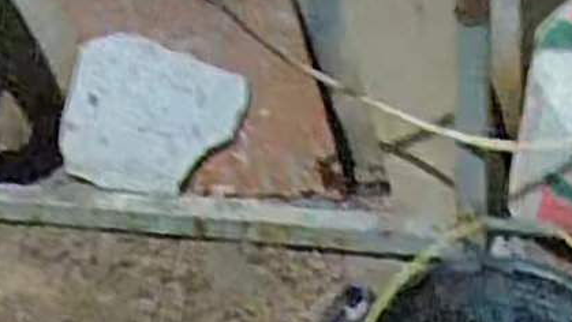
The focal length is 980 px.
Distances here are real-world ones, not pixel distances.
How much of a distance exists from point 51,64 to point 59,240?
267mm

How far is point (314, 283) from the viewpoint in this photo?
1.31 metres

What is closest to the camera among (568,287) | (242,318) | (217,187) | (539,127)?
(568,287)

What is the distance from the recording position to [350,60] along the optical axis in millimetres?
1391

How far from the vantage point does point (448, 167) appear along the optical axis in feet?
4.15

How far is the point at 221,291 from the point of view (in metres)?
1.33

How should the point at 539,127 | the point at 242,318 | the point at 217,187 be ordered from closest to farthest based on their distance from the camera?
the point at 539,127 → the point at 242,318 → the point at 217,187

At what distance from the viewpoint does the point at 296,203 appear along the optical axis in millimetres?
1424

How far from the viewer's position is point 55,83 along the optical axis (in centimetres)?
147.2

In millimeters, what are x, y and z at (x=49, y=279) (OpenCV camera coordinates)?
(-327, 164, 1389)

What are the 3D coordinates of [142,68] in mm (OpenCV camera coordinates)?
(-205, -133, 1414)

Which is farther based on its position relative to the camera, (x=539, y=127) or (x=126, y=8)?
(x=126, y=8)

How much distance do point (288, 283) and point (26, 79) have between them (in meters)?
0.50

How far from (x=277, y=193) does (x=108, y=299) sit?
28.8cm

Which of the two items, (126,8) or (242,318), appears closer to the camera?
(242,318)

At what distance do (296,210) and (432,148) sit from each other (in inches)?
9.60

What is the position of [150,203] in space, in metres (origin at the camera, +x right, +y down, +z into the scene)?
(-0.193, 0.061, 1.418)

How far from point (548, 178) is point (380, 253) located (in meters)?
0.28

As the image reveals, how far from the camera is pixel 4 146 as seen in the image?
1.50 m

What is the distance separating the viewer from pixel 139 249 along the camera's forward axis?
1.39 m

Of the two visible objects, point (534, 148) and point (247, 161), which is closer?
point (534, 148)

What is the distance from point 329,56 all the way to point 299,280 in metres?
0.33

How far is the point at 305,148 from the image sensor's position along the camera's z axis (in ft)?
4.78
